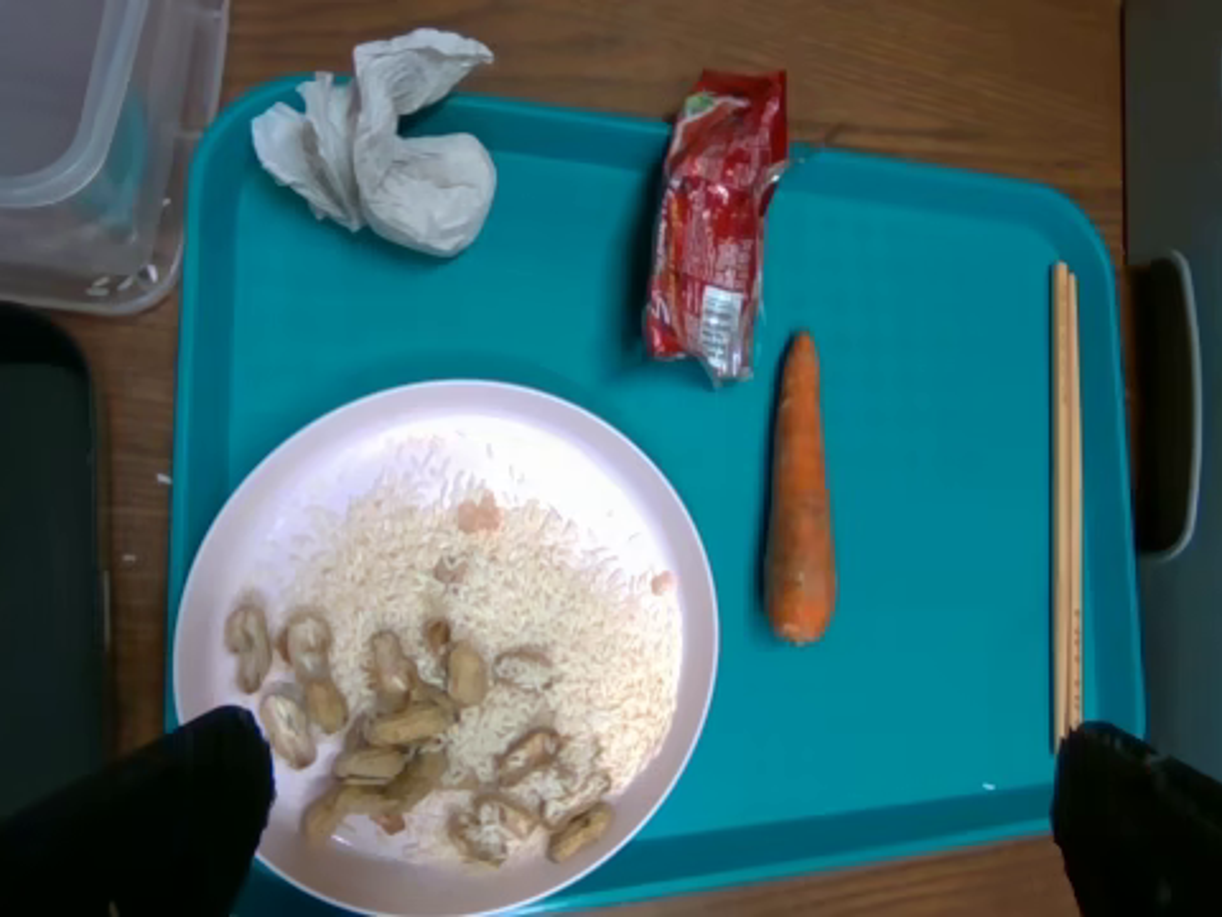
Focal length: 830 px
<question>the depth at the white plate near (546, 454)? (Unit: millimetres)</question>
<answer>Maybe 314 mm.</answer>
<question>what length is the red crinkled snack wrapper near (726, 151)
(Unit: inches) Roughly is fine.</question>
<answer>5 in.</answer>
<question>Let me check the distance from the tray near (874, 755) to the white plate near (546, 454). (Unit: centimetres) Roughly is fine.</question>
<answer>roughly 20 cm</answer>
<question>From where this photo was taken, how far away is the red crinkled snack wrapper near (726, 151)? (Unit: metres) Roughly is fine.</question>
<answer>That's 0.34 m.</answer>
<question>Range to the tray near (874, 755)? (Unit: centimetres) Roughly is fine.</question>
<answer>Roughly 36 cm.</answer>
